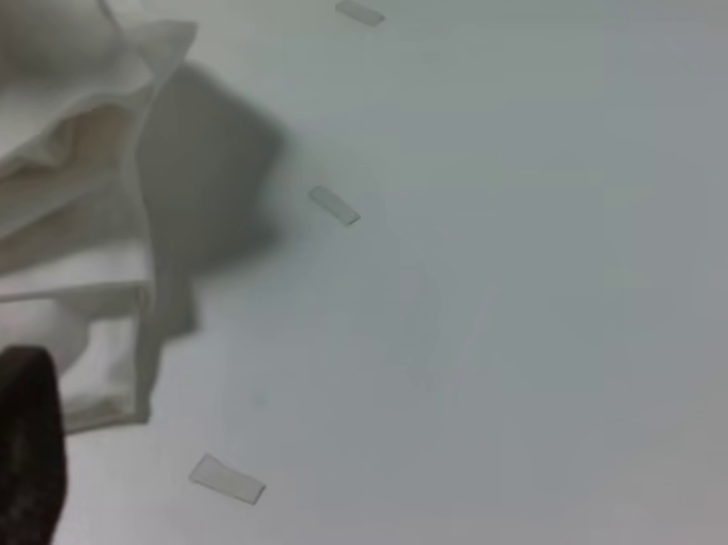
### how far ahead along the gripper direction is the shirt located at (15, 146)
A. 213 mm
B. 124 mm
A.

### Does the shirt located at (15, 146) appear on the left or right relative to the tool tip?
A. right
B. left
B.

